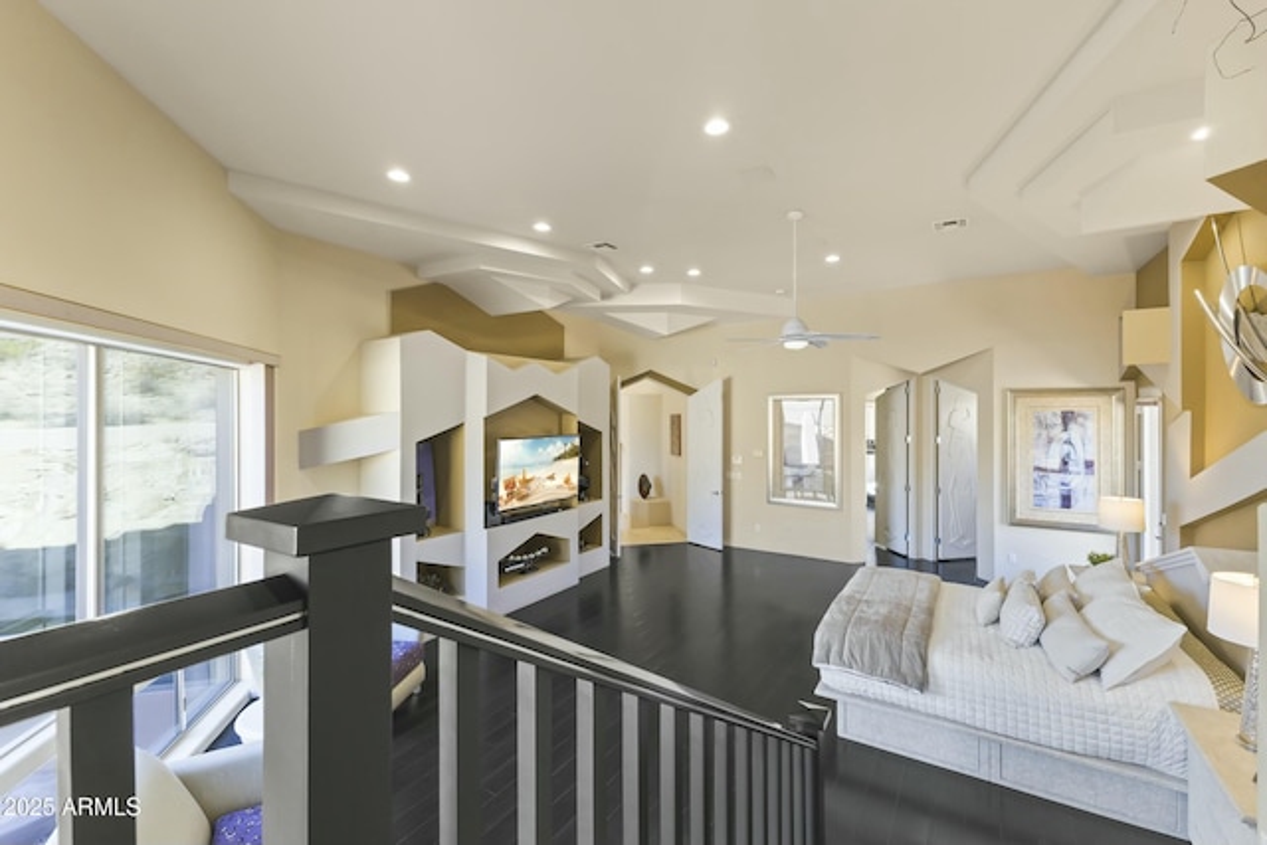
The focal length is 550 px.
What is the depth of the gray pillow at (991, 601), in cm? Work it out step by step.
Edge pixels: (997, 578), (983, 626)
Real size ≈ 30.5 cm
Size in the image = √((997 - 983)² + (626 - 578)²) = 50 px
Distance from the camera = focal length × real size / size in the image = 550 × 30.5 / 50 = 335.5 cm
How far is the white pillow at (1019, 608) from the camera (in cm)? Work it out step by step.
Edge pixels: (1022, 577), (1022, 647)
Real size ≈ 38.8 cm
Size in the image = 647 - 577 = 70 px
Distance from the camera = focal length × real size / size in the image = 550 × 38.8 / 70 = 304.9 cm
